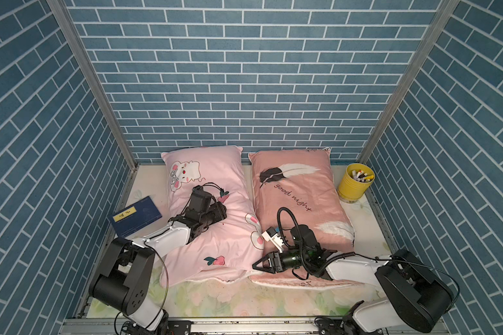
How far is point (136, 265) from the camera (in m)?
0.459
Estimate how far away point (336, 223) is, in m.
0.915
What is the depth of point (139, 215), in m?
1.028
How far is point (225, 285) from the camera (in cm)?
84.6
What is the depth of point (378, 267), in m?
0.502
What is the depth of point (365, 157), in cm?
121.3
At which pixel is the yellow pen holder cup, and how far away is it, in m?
(356, 179), 0.994 m
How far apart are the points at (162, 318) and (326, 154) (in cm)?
99.3
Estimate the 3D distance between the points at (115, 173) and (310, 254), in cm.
92.0
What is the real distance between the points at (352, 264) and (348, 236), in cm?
36.4
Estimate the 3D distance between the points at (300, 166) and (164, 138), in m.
0.663
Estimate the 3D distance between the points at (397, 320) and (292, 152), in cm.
81.1
